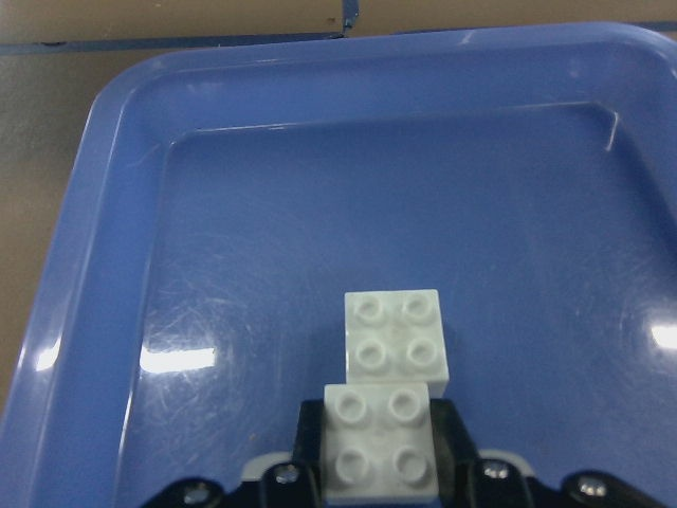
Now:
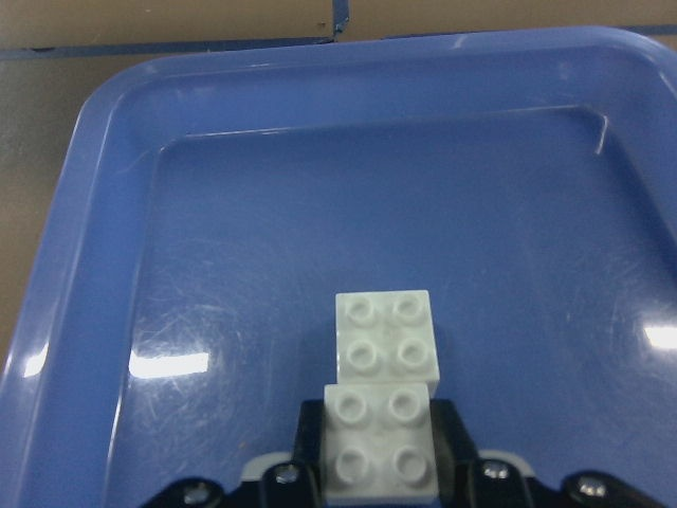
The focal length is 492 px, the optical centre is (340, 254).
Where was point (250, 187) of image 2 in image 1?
[259, 182]
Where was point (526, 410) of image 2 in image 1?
[534, 405]
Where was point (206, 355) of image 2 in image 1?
[217, 347]
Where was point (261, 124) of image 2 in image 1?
[271, 119]
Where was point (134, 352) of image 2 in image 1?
[145, 345]
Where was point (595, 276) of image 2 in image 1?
[604, 273]
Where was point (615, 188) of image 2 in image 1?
[625, 185]
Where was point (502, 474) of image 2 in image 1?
on the gripper
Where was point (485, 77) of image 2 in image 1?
[495, 73]
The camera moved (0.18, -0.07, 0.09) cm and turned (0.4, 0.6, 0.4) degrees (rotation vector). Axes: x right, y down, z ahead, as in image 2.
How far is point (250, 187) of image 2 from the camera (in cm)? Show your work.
Same point in image 1: (259, 182)
Lens distortion: small
Without the rotation = (259, 182) rotated by (-0.4, -0.6, -0.4) degrees = (253, 186)
Disparity in x = 253 - 250 = 3 px, too small to triangulate
Depth by eye: about 22.3 cm
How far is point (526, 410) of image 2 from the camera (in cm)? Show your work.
Same point in image 1: (534, 405)
Lens distortion: small
Without the rotation = (534, 405) rotated by (-0.4, -0.6, -0.4) degrees = (530, 407)
Disparity in x = 530 - 526 = 4 px, too small to triangulate
Depth by eye: about 16.5 cm
